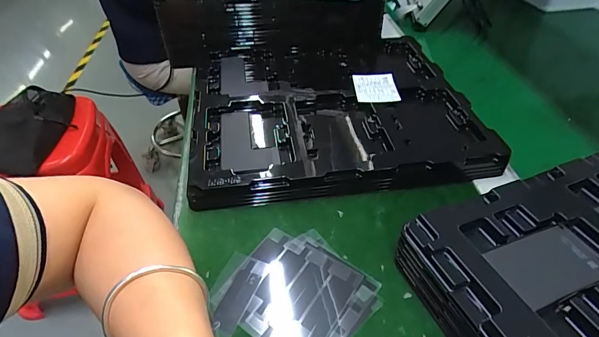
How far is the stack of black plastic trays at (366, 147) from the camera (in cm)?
46.3
